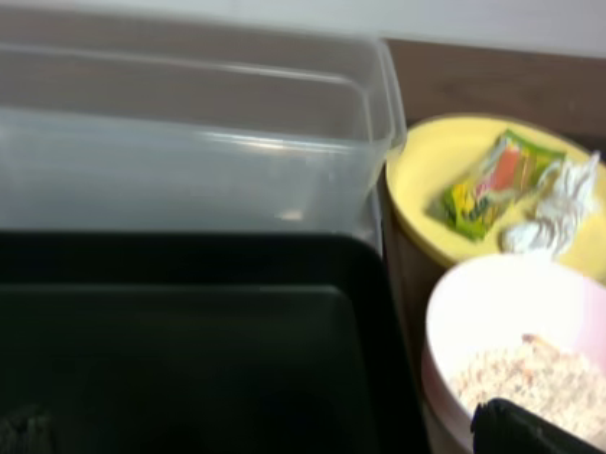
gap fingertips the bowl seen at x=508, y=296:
231mm
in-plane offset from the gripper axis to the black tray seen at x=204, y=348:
33mm to the left; 90mm down
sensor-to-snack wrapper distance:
374mm
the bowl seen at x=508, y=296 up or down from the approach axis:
down
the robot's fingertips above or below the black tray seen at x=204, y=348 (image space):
below
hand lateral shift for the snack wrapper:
204mm to the right
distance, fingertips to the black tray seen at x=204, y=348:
176mm
